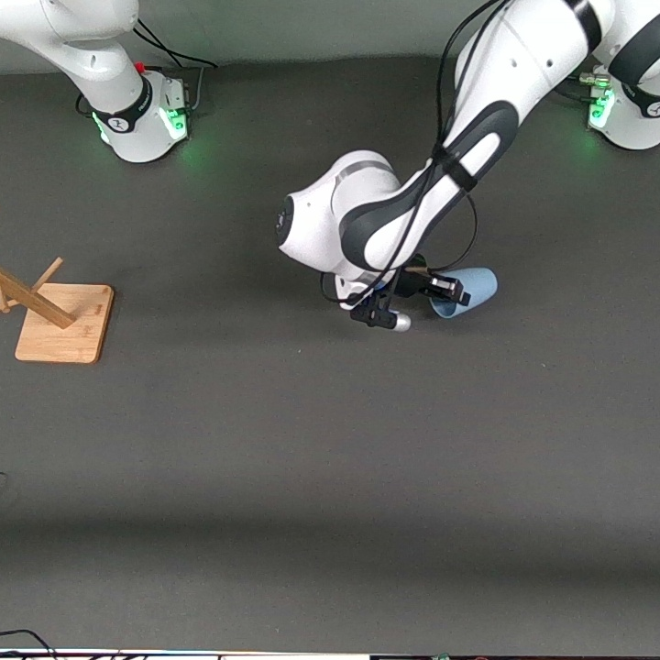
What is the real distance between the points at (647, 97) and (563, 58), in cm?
55.5
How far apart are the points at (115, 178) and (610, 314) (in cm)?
103.3
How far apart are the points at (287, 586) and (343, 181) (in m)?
0.647
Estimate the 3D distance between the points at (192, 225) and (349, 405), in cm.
49.3
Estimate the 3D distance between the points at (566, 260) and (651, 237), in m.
0.173
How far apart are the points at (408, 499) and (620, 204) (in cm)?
70.6
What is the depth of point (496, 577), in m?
0.958
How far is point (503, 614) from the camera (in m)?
0.940
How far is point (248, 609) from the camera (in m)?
0.957
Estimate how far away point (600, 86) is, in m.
1.254
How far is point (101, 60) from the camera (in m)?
1.049
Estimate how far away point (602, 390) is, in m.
1.054
